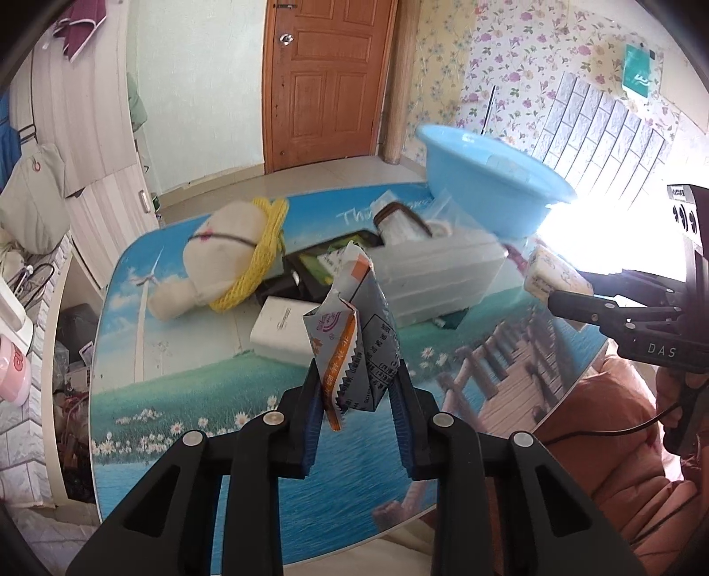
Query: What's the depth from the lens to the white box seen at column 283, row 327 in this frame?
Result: Roughly 16.5 cm.
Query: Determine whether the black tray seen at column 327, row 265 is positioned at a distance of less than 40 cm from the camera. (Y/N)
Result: Y.
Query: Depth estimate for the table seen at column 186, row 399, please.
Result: Roughly 14.7 cm.
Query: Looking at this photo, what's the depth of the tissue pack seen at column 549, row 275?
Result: Roughly 15.1 cm.
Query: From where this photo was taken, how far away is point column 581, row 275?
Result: Roughly 16.7 cm.
